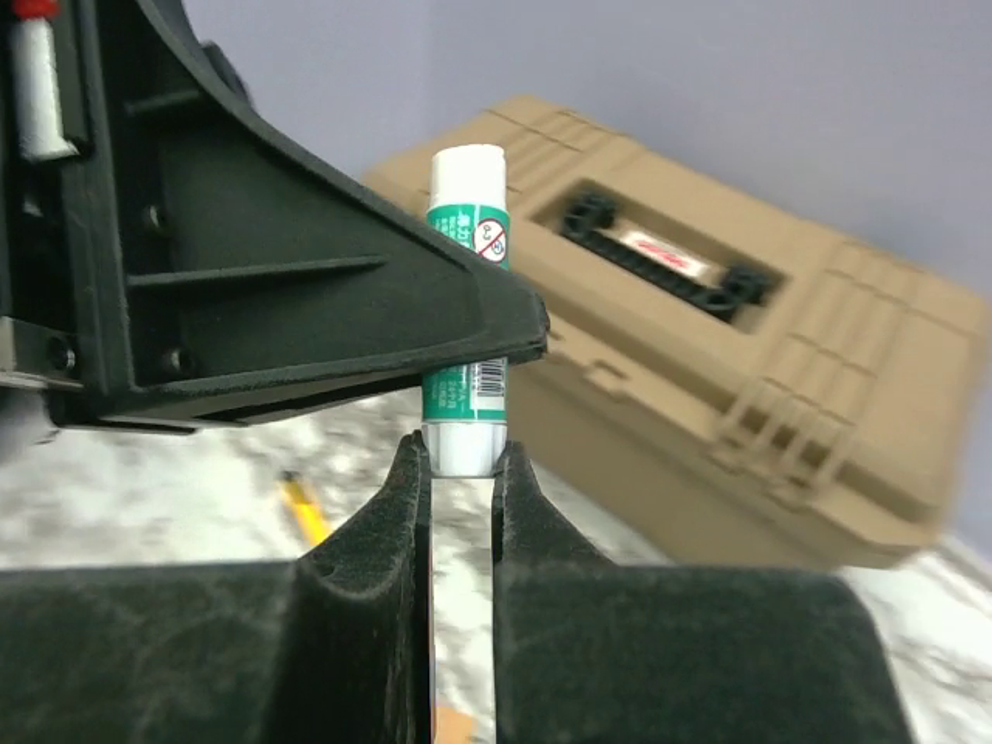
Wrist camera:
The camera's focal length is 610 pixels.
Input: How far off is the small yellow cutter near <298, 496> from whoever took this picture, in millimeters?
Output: 504 mm
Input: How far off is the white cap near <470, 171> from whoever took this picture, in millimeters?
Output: 136 mm
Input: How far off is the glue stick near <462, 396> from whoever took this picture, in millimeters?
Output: 133 mm
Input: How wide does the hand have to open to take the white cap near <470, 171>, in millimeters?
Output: 17 mm
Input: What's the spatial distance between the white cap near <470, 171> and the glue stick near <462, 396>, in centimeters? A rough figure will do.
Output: 5 cm
